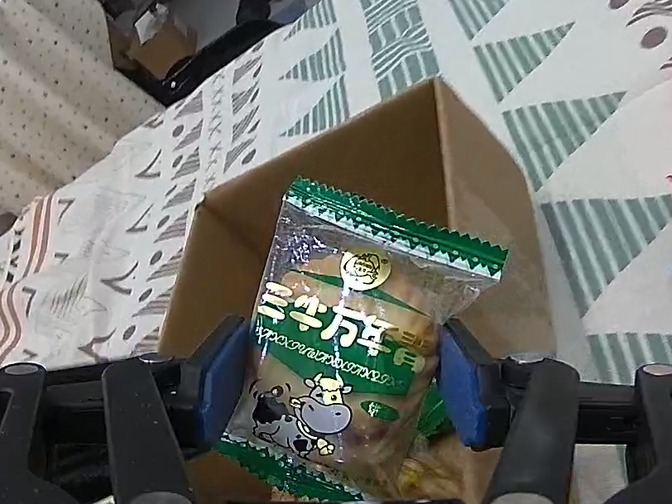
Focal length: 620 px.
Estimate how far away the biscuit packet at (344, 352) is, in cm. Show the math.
Actual size ~ 4.1 cm
Edge pixels: (252, 320), (431, 382)
Size in pixels = sqrt((431 - 252)**2 + (382 - 320)**2) = 189 px
Distance = focal length * actual size / size in pixels = 620 * 4.1 / 189 = 13.4 cm
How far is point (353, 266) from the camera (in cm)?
13.6
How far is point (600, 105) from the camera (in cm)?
31.9
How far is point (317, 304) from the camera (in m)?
0.13
